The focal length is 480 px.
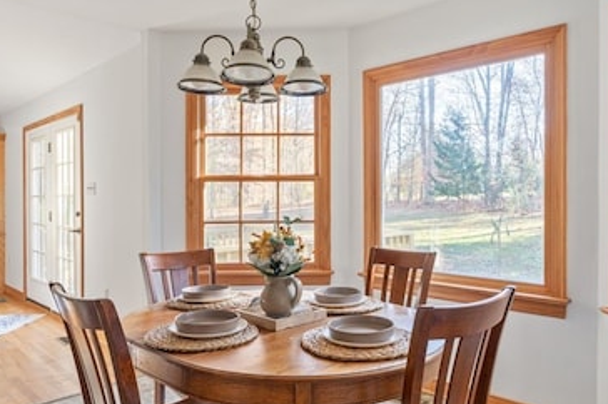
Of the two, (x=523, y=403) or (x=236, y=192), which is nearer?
(x=523, y=403)

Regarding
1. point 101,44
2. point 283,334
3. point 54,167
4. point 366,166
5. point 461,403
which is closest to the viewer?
point 461,403

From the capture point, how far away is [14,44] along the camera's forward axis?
4151 mm

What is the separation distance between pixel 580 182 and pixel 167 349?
2115mm

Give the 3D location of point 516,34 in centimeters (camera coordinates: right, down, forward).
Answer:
(118, -93, 258)

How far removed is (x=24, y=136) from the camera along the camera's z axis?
19.3 feet

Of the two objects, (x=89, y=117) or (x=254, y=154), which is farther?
(x=89, y=117)

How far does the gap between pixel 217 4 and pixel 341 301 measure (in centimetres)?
209

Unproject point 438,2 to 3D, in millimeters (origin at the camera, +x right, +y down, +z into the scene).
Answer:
(841, -1239, 2925)

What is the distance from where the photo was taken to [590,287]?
233 centimetres

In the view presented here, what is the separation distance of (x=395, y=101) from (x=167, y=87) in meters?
1.64

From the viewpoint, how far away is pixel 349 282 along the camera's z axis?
3372 millimetres

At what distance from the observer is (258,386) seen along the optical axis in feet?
4.34

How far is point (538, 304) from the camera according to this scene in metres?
2.48

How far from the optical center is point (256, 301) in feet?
6.86

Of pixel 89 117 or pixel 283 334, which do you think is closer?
pixel 283 334

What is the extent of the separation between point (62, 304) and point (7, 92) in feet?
17.1

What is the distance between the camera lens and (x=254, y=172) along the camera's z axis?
3.48m

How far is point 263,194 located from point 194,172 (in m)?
0.52

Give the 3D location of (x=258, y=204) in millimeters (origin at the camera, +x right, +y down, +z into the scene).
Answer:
(-324, 21, 3466)

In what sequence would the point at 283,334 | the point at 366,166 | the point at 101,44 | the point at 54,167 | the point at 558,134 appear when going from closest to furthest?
the point at 283,334, the point at 558,134, the point at 366,166, the point at 101,44, the point at 54,167

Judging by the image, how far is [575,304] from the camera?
238cm

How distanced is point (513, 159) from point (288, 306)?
5.43 feet
